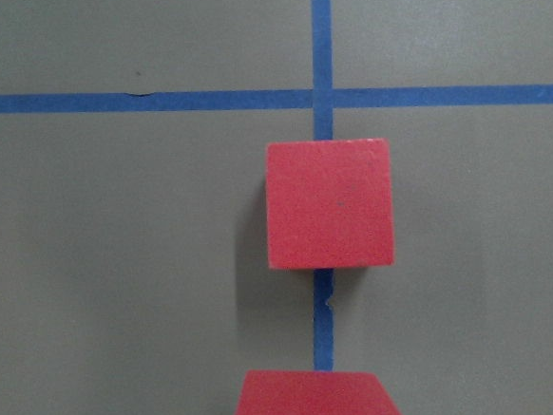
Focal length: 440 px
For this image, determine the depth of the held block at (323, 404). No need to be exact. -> 14 cm
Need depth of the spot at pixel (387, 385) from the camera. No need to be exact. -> 22 cm
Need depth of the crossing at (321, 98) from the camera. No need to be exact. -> 23 cm
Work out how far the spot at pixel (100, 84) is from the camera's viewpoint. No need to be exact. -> 23 cm
